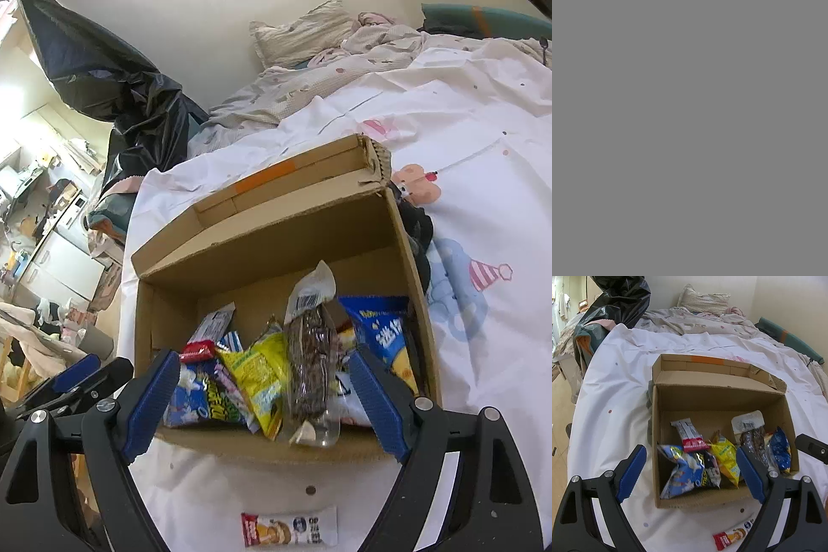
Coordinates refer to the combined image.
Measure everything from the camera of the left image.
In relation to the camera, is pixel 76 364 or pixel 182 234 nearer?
pixel 76 364

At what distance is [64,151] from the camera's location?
201.1 centimetres

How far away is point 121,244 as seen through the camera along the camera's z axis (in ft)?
2.010

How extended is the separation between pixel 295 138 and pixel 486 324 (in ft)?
2.032

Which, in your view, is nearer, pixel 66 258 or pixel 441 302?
pixel 441 302

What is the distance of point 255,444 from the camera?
18.7 cm

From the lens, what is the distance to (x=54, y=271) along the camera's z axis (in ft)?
6.021

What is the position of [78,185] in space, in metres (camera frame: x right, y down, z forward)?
(-2.274, -1.069, 2.262)

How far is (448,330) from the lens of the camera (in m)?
0.210

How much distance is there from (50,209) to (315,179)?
122.15 inches

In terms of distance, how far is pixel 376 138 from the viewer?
401mm

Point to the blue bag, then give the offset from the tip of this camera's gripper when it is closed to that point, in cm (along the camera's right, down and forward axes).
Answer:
[385,335], offset (7.4, -0.2, 2.4)

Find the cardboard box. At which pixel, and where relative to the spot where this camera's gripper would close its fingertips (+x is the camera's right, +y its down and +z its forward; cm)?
[406,255], offset (9.0, -5.3, 2.6)

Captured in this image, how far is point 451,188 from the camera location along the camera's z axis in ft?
0.899

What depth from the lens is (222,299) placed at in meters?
0.342

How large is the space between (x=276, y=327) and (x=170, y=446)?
0.231m

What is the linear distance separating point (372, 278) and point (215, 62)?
5.056 feet

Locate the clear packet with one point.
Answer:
(310,361)

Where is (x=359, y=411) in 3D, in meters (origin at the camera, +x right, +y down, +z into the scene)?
(0.064, 0.102, 0.172)
